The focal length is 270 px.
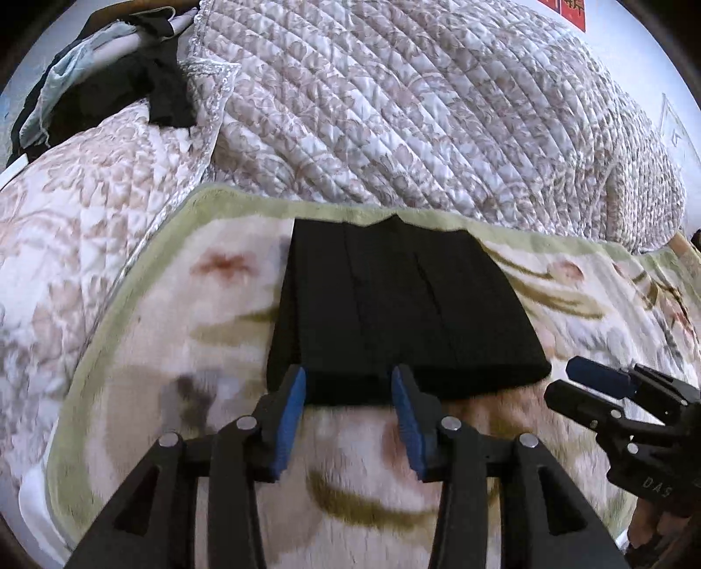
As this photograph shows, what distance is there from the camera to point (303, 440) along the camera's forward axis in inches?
6.12

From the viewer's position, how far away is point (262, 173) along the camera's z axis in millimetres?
372

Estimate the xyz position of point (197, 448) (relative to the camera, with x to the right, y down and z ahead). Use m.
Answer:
(-0.047, 0.047, 0.066)

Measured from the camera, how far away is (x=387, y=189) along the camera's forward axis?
397 millimetres

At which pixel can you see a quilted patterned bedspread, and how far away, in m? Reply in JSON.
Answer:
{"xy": [416, 110], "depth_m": 0.334}

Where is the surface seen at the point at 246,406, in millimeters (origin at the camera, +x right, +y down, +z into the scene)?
(-66, 71, 159)

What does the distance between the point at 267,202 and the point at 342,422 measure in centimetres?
31.0

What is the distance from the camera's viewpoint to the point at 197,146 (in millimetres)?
316

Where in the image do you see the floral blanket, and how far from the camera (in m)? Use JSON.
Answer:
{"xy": [175, 350], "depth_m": 0.175}

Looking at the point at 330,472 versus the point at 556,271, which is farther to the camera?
the point at 556,271

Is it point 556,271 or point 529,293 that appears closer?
point 529,293

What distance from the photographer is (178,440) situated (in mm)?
64

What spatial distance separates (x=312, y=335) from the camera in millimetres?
177

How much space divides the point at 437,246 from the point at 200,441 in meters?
0.261

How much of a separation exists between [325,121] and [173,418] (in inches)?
15.89

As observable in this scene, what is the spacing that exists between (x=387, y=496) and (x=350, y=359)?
93 mm

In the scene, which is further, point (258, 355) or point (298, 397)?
point (258, 355)

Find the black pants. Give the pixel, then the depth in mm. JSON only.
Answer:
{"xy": [394, 307], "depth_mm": 208}

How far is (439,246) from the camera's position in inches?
10.37

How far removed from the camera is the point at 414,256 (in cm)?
24.9
